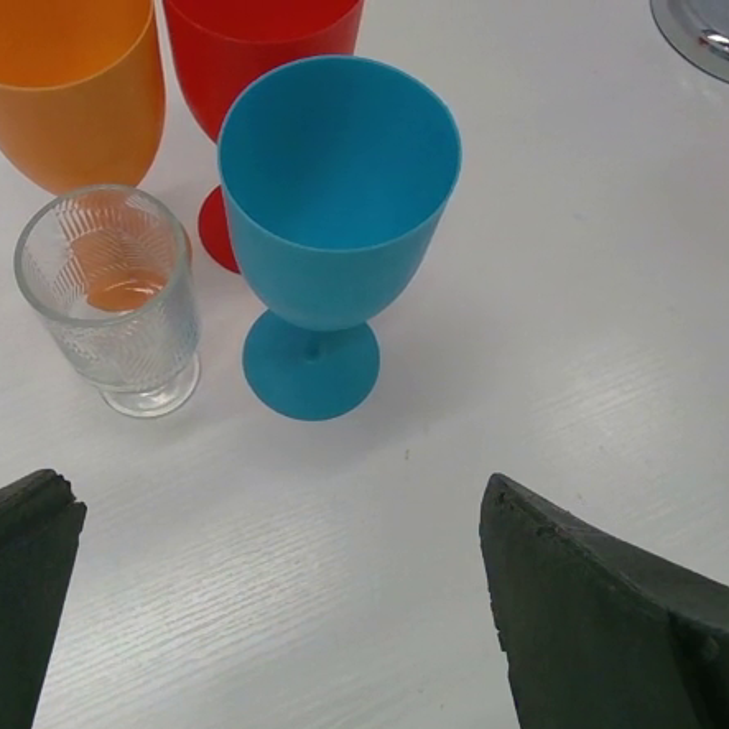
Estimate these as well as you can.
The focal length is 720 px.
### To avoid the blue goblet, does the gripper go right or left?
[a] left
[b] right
[a]

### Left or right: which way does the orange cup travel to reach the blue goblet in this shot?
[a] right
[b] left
[a]

